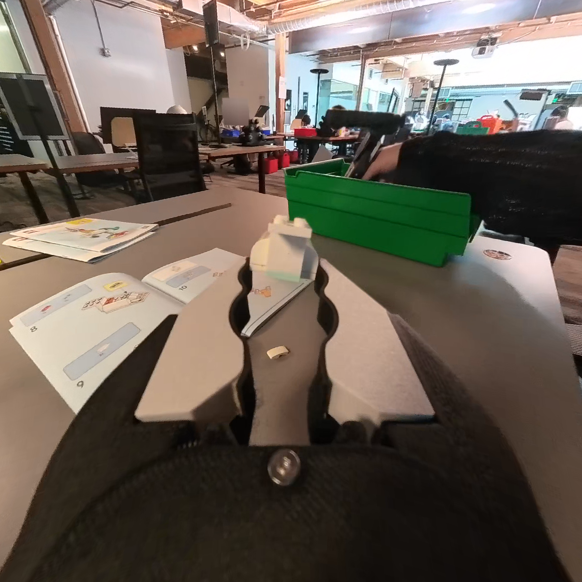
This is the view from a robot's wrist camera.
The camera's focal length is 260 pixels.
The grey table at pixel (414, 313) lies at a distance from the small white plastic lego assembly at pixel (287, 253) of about 8.4 in.
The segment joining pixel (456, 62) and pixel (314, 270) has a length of 244.3 in.
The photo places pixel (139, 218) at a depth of 20.6 in.
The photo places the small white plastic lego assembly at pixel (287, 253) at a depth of 4.7 in.
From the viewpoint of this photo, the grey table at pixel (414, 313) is 11.1 in away.
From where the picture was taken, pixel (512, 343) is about 9.7 in away.
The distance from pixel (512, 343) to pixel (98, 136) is 223.1 in.
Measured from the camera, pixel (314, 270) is 4.9 in away.
